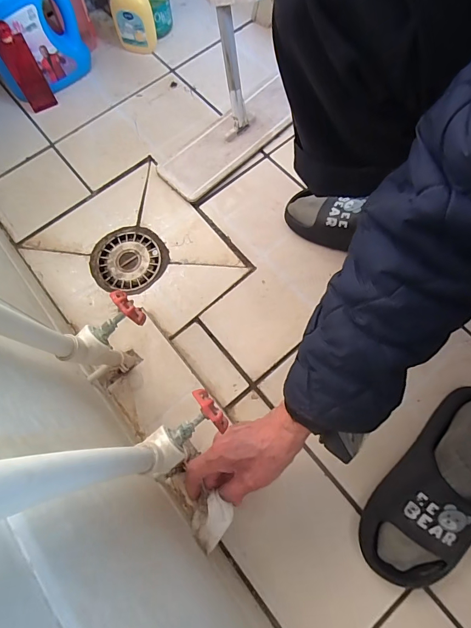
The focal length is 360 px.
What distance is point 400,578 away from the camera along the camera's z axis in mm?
462

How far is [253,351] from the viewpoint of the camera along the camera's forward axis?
22.44 inches

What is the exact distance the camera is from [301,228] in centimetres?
60.7

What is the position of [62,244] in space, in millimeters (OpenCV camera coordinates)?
(-308, -124, 614)

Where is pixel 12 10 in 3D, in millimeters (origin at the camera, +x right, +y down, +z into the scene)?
(-373, -507, 549)

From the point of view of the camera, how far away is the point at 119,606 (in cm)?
20.0

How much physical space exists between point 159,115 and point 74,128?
17.3 centimetres

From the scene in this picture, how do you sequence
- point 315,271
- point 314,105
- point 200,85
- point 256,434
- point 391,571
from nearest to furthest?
point 314,105, point 256,434, point 391,571, point 315,271, point 200,85

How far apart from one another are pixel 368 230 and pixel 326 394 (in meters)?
0.155

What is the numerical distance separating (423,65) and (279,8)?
127 mm

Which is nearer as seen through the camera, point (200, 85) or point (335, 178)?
point (335, 178)

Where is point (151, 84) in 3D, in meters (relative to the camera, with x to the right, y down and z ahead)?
(-0.178, -0.483, 0.721)

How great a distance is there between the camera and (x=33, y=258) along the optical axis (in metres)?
0.603

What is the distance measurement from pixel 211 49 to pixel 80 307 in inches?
24.72

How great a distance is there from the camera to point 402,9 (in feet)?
0.816

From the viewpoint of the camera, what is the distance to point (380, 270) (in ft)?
1.012

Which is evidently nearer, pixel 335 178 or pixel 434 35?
pixel 434 35

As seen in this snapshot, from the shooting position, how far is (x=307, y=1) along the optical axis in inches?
9.94

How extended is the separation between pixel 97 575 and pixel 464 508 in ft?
1.390

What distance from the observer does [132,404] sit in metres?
0.505

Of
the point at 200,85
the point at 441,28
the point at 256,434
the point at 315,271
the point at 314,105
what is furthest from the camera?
the point at 200,85

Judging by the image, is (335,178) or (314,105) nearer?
(314,105)

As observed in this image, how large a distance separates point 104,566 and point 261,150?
2.170 ft
